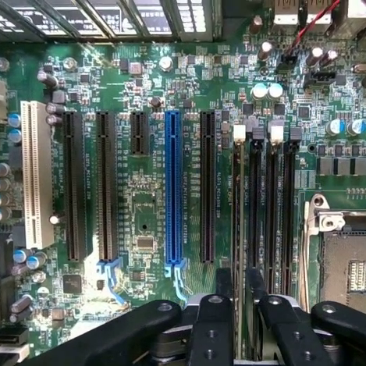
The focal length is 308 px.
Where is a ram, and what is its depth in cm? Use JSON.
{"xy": [238, 211], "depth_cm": 18.7}
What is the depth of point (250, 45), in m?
0.182
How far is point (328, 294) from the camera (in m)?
0.190
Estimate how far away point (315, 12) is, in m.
0.164
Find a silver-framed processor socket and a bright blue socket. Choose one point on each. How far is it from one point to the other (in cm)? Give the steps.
Silver-framed processor socket: at (363, 266), depth ≈ 18.8 cm
Bright blue socket: at (173, 188), depth ≈ 18.3 cm
Gap in the image plane ≈ 12.6 cm
Depth gap = 18.8 - 18.3 = 0.5 cm
Straight-line distance = sqrt(gap in the image plane^2 + depth gap^2) = sqrt(12.6^2 + 0.5^2) = 12.6 cm
